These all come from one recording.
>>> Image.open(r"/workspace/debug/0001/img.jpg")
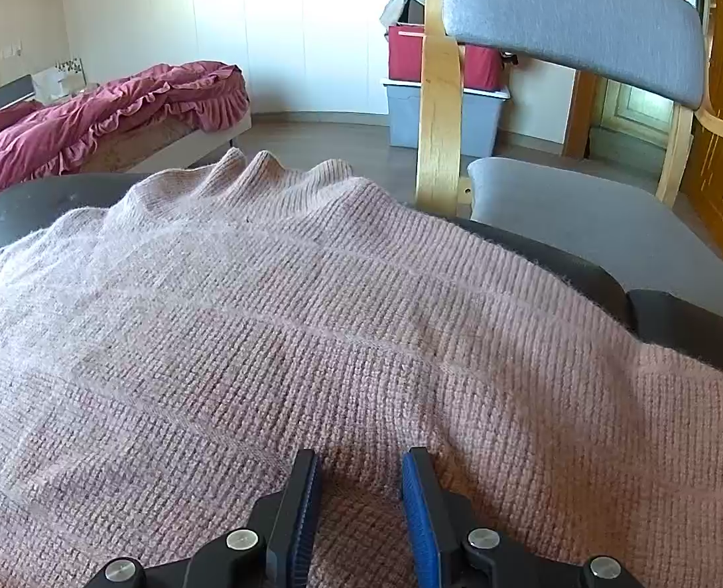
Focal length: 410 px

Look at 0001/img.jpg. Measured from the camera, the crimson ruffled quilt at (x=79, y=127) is 92 cm away.
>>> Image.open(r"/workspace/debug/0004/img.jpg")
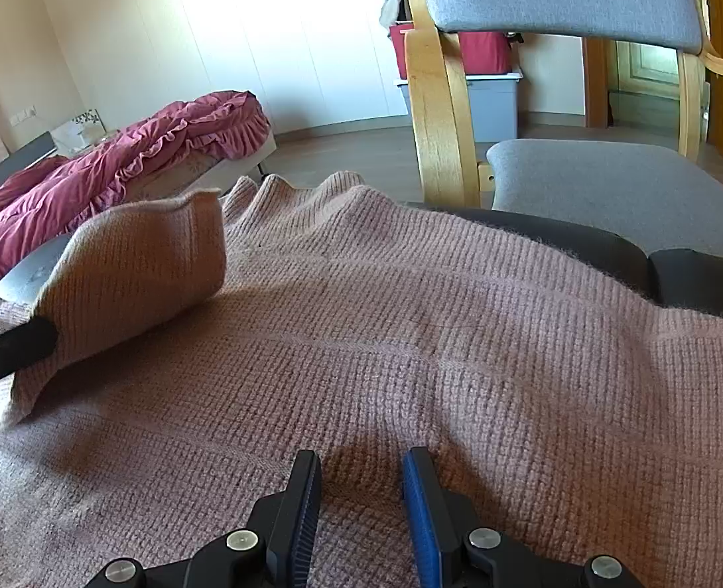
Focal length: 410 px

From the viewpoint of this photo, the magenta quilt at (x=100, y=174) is 102 cm away.
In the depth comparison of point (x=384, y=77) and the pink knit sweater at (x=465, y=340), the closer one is the pink knit sweater at (x=465, y=340).
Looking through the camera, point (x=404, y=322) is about 15 cm away.
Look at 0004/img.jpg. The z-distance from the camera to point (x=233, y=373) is 15 cm.
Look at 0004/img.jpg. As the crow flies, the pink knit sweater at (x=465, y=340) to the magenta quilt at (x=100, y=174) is 127 cm.
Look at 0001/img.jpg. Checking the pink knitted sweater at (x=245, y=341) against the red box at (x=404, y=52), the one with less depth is the pink knitted sweater.
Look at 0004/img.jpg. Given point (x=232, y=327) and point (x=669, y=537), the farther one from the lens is point (x=232, y=327).
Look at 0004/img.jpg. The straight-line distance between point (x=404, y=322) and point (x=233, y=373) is 7 cm.
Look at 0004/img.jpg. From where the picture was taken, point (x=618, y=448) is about 10 cm away.
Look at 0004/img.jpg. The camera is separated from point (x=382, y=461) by 11 cm.
